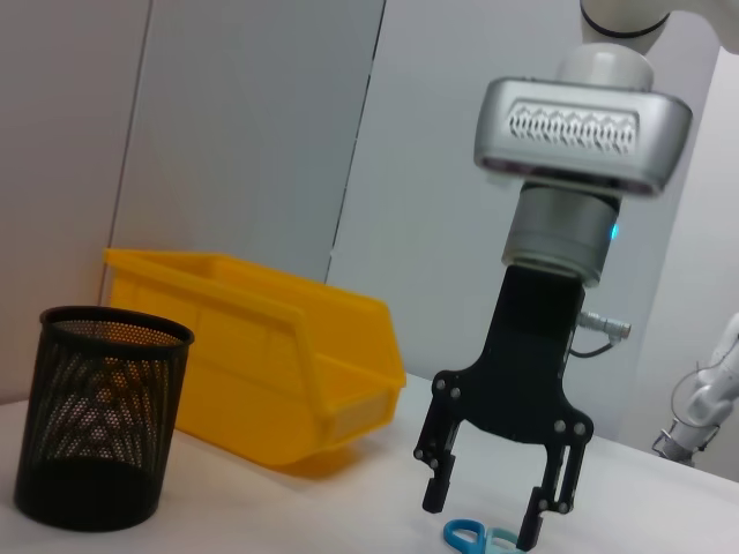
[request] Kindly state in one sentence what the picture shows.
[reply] The picture shows a robotic gripper positioned above a pair of scissors on a white table, with a yellow bin and a black mesh container nearby.
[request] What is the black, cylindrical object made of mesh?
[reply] A mesh pen holder
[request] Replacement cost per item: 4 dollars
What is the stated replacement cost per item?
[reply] The stated replacement cost is 4 dollars per item.
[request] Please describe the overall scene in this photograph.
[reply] A robotic arm with a black two-fingered gripper reaches down over a white table, where a pair of blue-handled scissors lies beneath it. To the left stand a yellow plastic storage bin and a black mesh cup. Pale panels form the background, and part of another robotic device is visible at the right edge.
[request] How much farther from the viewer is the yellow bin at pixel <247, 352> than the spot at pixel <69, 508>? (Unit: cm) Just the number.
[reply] 12.6
